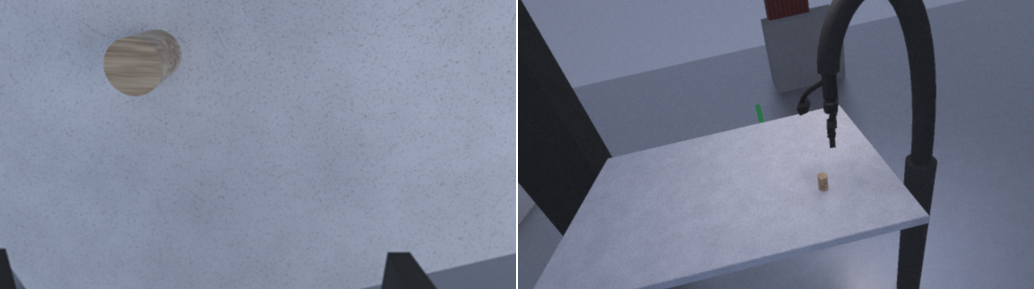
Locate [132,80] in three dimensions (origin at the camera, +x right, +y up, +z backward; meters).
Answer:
(-0.066, 0.034, -0.190)

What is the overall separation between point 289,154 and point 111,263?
0.17 m

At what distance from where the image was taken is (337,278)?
0.977ft

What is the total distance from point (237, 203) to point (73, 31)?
161 millimetres

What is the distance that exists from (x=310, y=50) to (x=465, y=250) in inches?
7.54

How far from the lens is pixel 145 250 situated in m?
0.29

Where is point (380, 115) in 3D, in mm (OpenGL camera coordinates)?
(80, 19, -248)

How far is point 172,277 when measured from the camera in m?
0.30

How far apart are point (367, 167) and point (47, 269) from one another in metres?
0.27

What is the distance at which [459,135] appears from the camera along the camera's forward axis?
9.95 inches

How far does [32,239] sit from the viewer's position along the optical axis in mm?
289

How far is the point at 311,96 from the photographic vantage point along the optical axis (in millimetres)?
244

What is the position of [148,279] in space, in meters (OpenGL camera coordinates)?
(-0.091, -0.111, -0.302)

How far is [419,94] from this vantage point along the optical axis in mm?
243

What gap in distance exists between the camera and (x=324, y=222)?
279 millimetres

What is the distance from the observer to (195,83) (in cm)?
24.1
